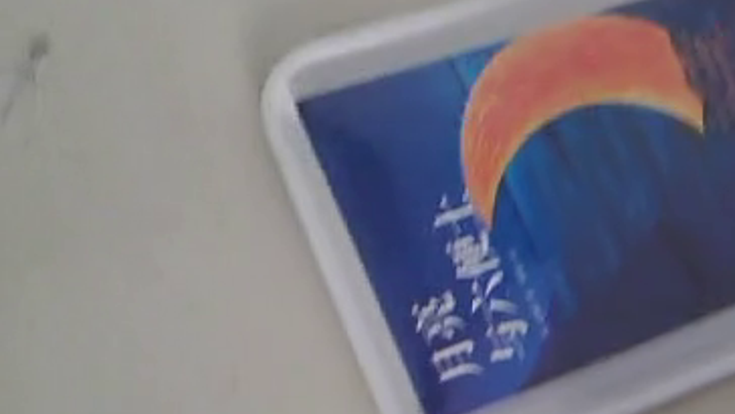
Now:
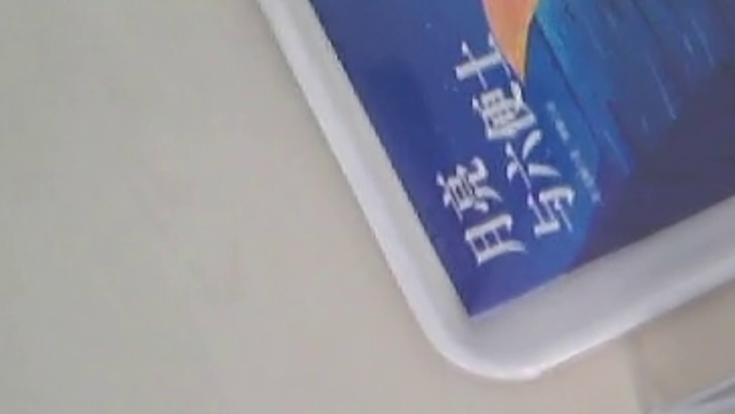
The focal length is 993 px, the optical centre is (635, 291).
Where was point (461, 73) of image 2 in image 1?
[439, 221]
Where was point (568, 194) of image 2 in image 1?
[522, 327]
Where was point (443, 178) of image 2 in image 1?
[417, 308]
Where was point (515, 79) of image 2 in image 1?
[484, 229]
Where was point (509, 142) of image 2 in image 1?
[476, 280]
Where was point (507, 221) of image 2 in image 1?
[469, 346]
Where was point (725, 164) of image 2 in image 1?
[656, 308]
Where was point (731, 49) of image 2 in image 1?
[666, 213]
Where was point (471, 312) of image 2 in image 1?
out of view
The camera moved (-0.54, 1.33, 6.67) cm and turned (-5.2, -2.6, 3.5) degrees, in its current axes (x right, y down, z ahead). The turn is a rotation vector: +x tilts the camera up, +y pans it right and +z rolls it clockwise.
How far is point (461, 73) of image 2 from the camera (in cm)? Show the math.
In image 1: (439, 221)
Lens distortion: small
Corrected for the turn = (439, 221) rotated by (5.2, 2.6, -3.5) degrees = (477, 141)
Shift in y = 141 − 73 = 68 px
Pixels from centre = 141 − 291 = -150 px
Depth = (focal length × move down − pixels from centre × move ahead) ÷ shift = (993 × 1.33 − (-150) × 6.67) ÷ 68 = (1320.69 − (-1000.5)) ÷ 68 = 2321.19 ÷ 68 = 34.1 cm
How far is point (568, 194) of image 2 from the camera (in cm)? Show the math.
In image 1: (522, 327)
Lens distortion: small
Corrected for the turn = (522, 327) rotated by (5.2, 2.6, -3.5) degrees = (567, 242)
Shift in y = 242 − 194 = 48 px
Pixels from centre = 242 − 291 = -49 px
Depth = (focal length × move down − pixels from centre × move ahead) ÷ shift = (993 × 1.33 − (-49) × 6.67) ÷ 48 = (1320.69 − (-326.83)) ÷ 48 = 1647.52 ÷ 48 = 34.3 cm
